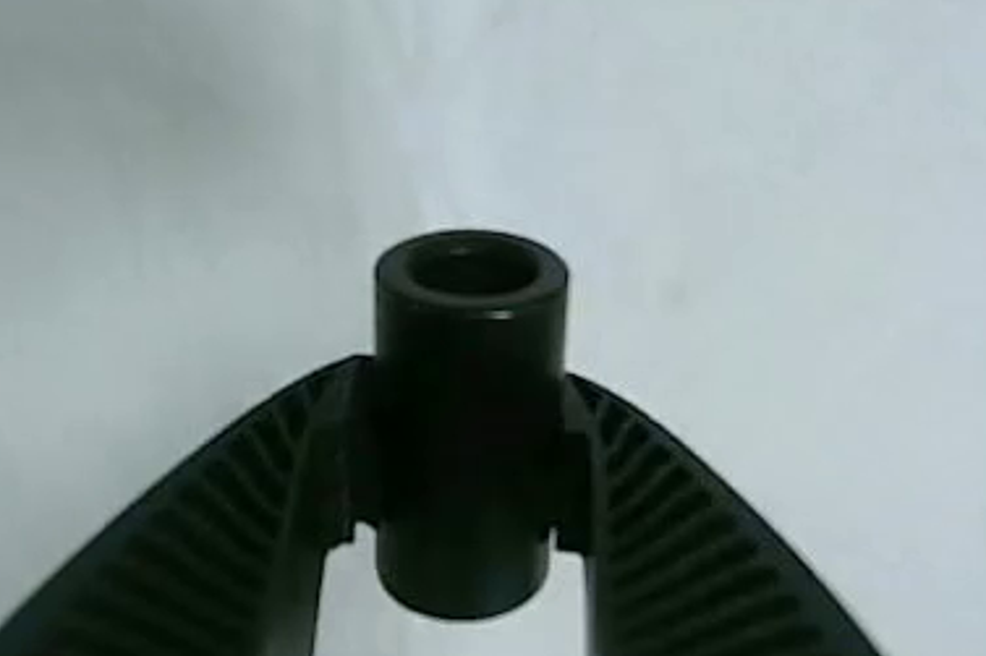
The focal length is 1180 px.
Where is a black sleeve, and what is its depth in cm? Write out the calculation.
Pixel: (469, 458)
Opposite edges: (473, 231), (473, 620)
Span in the image = 620 − 231 = 389 px
Real span ≈ 4.5 cm
Depth = focal length × real span ÷ span in the image = 1180 × 4.5 ÷ 389 = 13.7 cm
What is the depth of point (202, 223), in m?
0.185
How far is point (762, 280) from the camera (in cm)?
19.3
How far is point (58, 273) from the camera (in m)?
0.186
